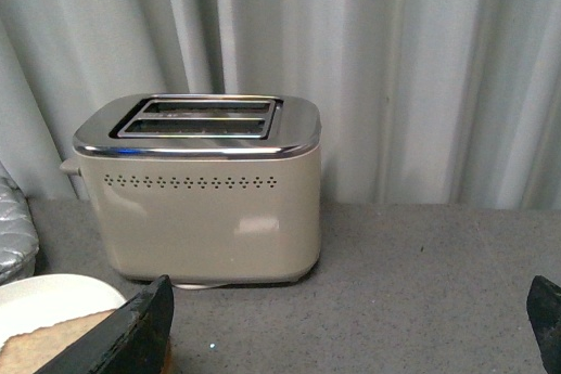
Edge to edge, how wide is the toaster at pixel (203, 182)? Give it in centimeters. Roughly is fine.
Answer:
around 23 centimeters
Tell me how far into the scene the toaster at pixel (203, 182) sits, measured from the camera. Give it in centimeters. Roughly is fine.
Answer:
around 41 centimeters
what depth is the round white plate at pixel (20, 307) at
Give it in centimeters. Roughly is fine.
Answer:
around 42 centimeters
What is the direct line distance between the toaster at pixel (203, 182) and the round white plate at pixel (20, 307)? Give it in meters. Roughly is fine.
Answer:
around 0.22 meters
